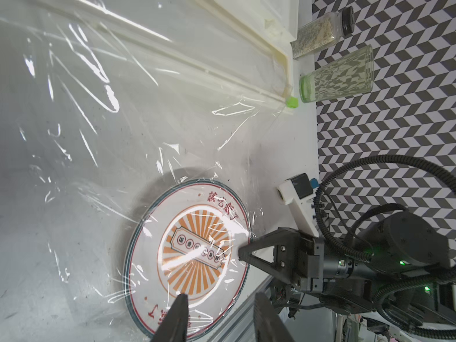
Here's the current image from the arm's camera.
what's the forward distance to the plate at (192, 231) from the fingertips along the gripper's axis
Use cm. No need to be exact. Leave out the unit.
14
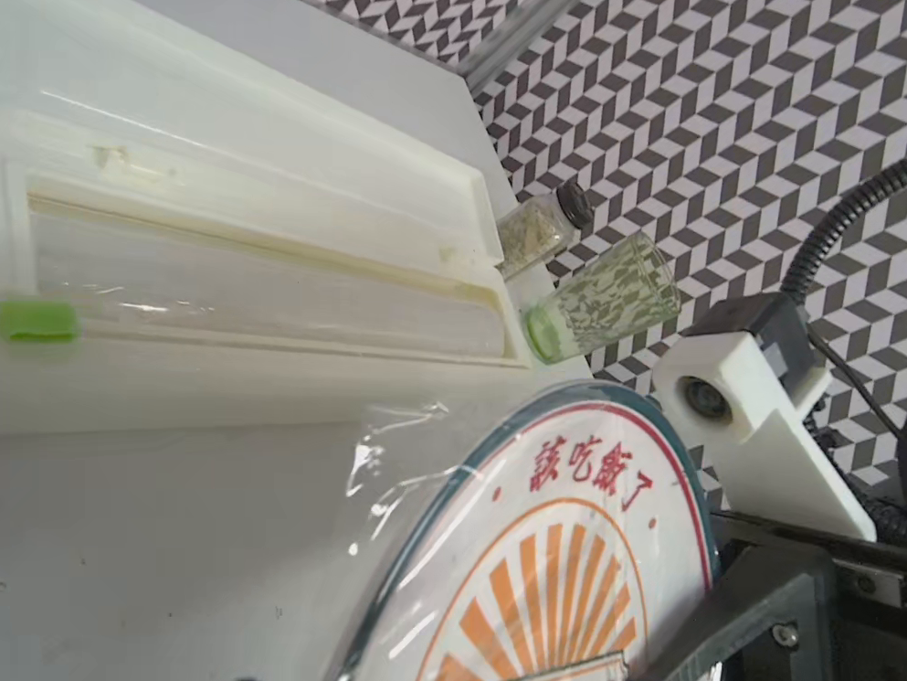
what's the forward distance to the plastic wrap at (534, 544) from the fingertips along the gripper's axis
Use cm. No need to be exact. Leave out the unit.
5
